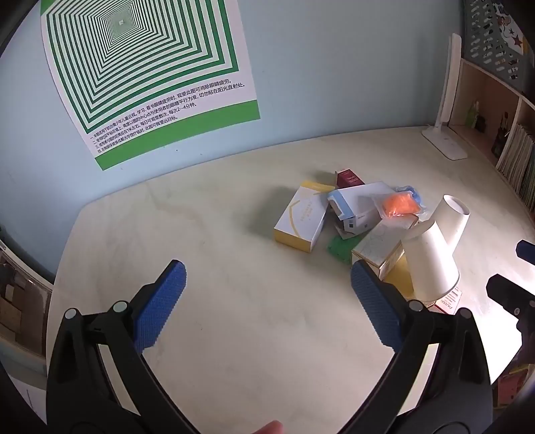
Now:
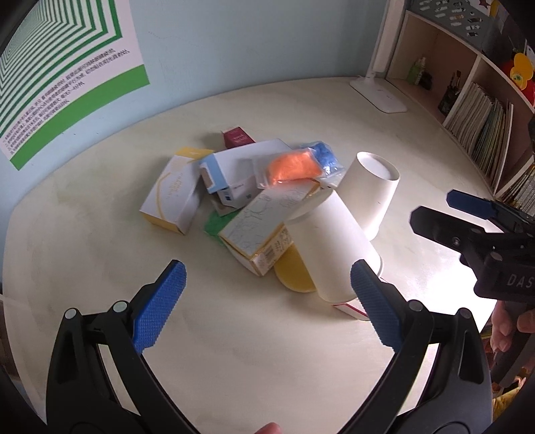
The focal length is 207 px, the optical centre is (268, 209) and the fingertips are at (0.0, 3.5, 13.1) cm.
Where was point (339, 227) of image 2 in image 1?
[438, 245]
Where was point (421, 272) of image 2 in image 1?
[480, 290]
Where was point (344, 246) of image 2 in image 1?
[441, 261]
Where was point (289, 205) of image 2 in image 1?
[401, 231]
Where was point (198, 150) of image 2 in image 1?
[319, 185]
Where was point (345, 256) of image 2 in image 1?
[442, 268]
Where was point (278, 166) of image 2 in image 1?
[392, 203]
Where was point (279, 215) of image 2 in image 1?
[395, 237]
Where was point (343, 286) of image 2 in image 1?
[438, 292]
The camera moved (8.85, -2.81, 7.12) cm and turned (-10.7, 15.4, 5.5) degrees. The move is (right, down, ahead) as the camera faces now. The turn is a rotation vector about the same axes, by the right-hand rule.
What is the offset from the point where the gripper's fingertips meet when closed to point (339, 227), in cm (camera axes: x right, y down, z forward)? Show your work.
In image 1: (438, 245)
Lens distortion: too large to triangulate
Depth by eye ≈ 15.7 cm
Right of the camera ≈ 5.6 cm
Down from the camera ≈ 1.5 cm
Offset = (right, down, depth) - fingertips = (5.6, 1.5, 15.7) - (0.0, 3.5, 13.1) = (5.6, -2.0, 2.6) cm
If I closed now, would that point be between the fingertips? no
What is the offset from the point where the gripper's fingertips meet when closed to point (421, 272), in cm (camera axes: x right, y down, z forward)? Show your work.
In image 1: (480, 290)
Lens distortion: too large to triangulate
Depth by eye ≈ 22.3 cm
Right of the camera ≈ 21.7 cm
Down from the camera ≈ 9.0 cm
Offset = (right, down, depth) - fingertips = (21.7, 9.0, 22.3) - (0.0, 3.5, 13.1) = (21.7, 5.5, 9.2) cm
If I closed now, would that point be between the fingertips? no
